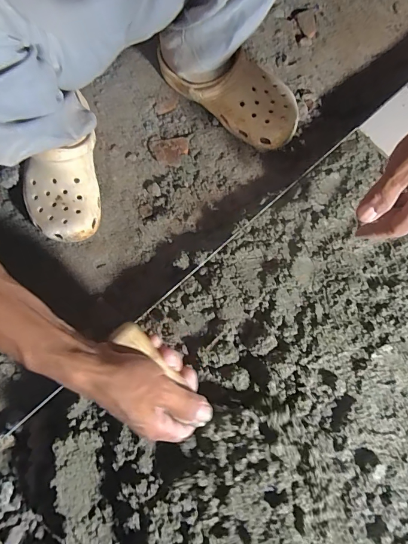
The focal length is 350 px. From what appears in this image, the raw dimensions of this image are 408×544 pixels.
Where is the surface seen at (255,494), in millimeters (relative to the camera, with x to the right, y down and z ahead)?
(54, 231, 363)

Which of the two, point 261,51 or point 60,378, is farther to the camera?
point 261,51

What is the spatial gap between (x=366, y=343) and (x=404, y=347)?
1.86 inches

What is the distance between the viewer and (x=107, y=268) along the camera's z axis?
0.536m

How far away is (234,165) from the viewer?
55.2 cm

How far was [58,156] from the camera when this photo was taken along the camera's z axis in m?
0.488

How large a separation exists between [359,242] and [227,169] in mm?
228

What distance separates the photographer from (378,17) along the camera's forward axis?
0.587 metres

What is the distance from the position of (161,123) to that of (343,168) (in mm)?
299

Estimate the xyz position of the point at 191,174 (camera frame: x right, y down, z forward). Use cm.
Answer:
(-1.9, -15.6, 54.9)

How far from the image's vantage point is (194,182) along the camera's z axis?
549 millimetres

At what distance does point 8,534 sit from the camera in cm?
46.0

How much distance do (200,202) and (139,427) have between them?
13.20 inches

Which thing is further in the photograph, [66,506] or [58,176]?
[58,176]

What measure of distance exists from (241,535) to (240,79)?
60.1 cm

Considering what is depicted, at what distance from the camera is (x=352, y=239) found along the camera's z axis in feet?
1.555

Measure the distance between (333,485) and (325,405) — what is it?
0.088 m

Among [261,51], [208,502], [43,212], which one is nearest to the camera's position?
[208,502]

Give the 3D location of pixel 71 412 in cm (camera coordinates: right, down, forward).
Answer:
(-16.5, 17.4, 43.5)

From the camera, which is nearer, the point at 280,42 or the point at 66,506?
the point at 66,506

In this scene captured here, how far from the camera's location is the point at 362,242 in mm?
476

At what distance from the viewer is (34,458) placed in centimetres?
47.9

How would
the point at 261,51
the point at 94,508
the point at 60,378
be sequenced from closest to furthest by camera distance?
the point at 60,378 → the point at 94,508 → the point at 261,51
